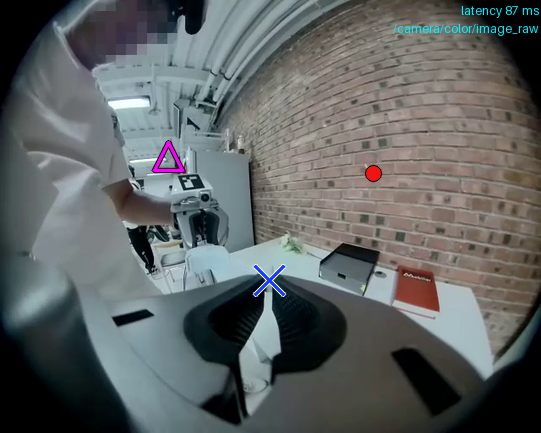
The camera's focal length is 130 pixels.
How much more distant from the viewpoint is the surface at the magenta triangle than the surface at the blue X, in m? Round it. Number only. 2.92
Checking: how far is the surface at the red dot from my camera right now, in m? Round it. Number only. 0.48
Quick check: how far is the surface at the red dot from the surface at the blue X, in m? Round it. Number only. 0.65
